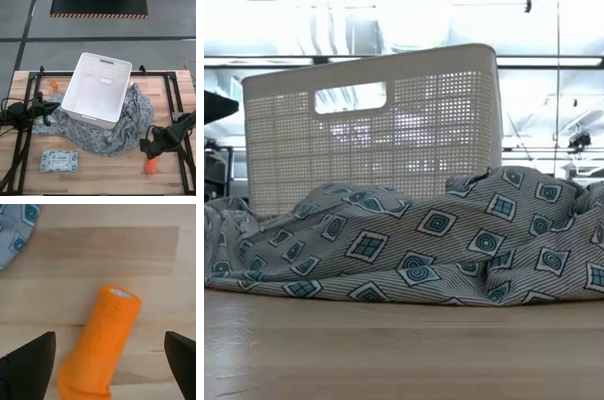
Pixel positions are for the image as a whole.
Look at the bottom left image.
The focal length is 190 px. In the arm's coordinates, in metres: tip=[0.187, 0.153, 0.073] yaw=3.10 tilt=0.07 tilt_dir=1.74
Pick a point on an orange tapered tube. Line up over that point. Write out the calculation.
Orange tapered tube: at (101, 343)
Spot straight below the gripper: (107, 297)
Gap right in the image ≈ -0.006 m
Gap up in the image ≈ -0.045 m
Image right, in the arm's axes = (cos(yaw), sin(yaw)) = (cos(3.10), sin(3.10)) = (-0.999, 0.042)
Image up, in the arm's axes = (-sin(yaw), cos(yaw)) = (-0.042, -0.999)
Move = gap right × image right + gap up × image up = -0.006 × (-0.999, 0.042) + (-0.045) × (-0.042, -0.999) = (0.008, 0.045) m
Target = tip + move = (0.187, 0.153) + (0.008, 0.045) = (0.195, 0.198) m
Length of the move = √(0.008² + 0.045²) = 0.046 m
Lined up to begin with (within 0.02 m)? 0.046 ≥ 0.02, so no
